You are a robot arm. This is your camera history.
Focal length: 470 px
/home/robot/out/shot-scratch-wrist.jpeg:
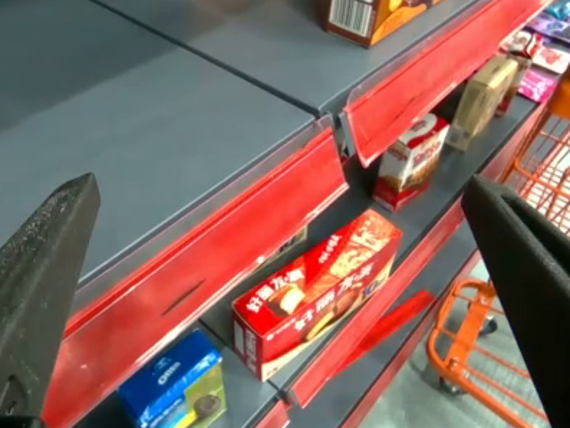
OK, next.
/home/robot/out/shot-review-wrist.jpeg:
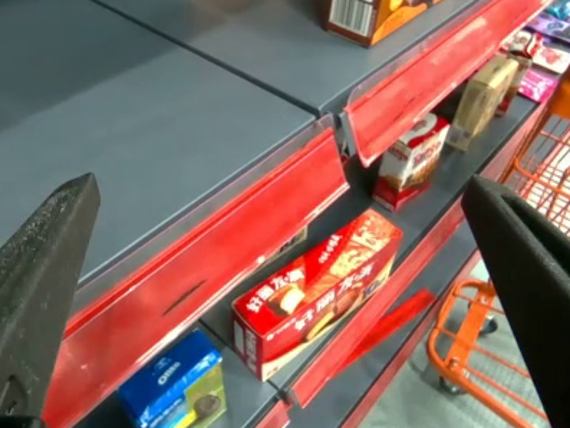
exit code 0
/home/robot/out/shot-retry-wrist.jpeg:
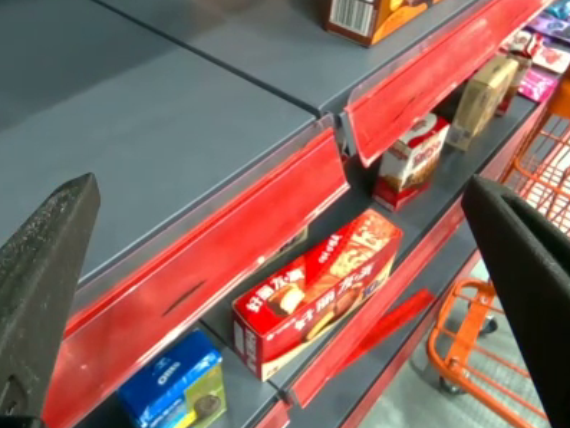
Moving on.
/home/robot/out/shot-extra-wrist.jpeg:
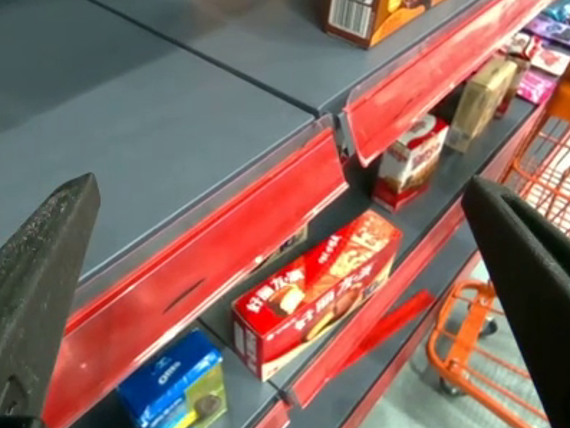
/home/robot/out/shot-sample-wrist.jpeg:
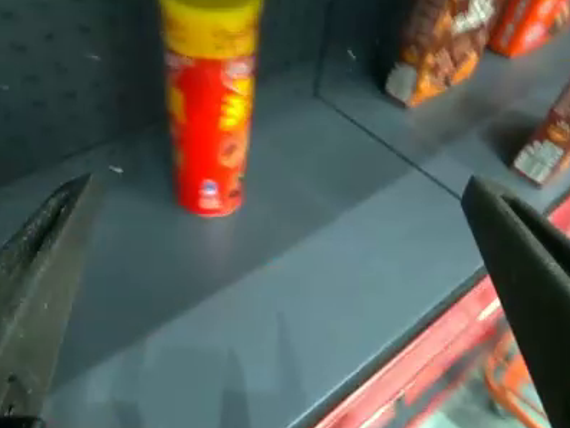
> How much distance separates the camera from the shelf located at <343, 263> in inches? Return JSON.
{"estimate_in": 16.9}
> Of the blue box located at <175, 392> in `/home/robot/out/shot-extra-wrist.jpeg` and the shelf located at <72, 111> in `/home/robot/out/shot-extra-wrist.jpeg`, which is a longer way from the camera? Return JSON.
{"estimate": "blue box"}
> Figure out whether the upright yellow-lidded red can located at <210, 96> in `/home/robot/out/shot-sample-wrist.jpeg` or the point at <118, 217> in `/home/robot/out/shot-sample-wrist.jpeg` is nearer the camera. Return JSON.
{"estimate": "upright yellow-lidded red can located at <210, 96> in `/home/robot/out/shot-sample-wrist.jpeg`"}
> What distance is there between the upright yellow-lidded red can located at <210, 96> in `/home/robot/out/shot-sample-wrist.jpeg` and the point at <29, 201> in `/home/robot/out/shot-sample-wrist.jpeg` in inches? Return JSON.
{"estimate_in": 7.5}
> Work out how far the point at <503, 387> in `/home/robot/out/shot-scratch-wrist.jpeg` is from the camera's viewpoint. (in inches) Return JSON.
{"estimate_in": 42.1}
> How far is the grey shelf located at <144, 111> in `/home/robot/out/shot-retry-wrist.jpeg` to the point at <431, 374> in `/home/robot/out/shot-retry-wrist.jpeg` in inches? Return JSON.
{"estimate_in": 39.9}
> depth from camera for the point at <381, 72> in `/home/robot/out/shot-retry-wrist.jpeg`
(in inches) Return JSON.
{"estimate_in": 11.8}
